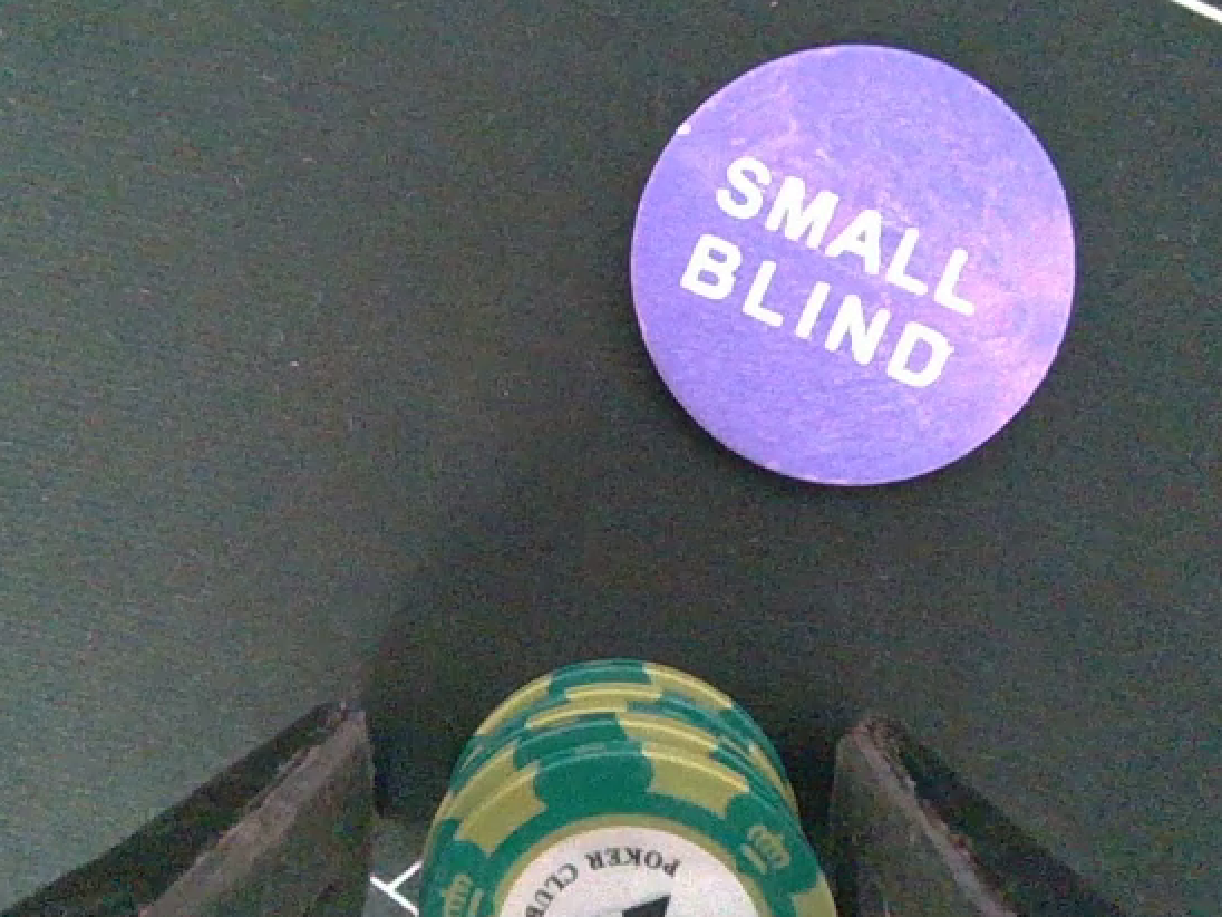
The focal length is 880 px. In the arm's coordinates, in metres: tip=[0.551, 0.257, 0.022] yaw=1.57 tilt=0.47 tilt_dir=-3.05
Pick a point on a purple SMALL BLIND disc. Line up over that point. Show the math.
Purple SMALL BLIND disc: at (857, 262)
Where the gripper would land: (613, 759)
Offset right in the image ~ 0.025 m
Offset up in the image ~ 0.053 m
Image right, in the arm's axes = (cos(yaw), sin(yaw)) = (cos(1.57), sin(1.57)) = (0.001, 1.000)
Image up, in the arm's axes = (-sin(yaw), cos(yaw)) = (-1.000, 0.001)
Move = offset right * image right + offset up * image up = 0.025 * (0.001, 1.000) + 0.053 * (-1.000, 0.001) = (-0.053, 0.025) m
Goal = tip + move = (0.551, 0.257) + (-0.053, 0.025) = (0.498, 0.282) m
Distance to move = sqrt((-0.053)**2 + 0.025**2) = 0.059 m
Already lined up (within 0.02 m)? 0.059 >= 0.02, so no
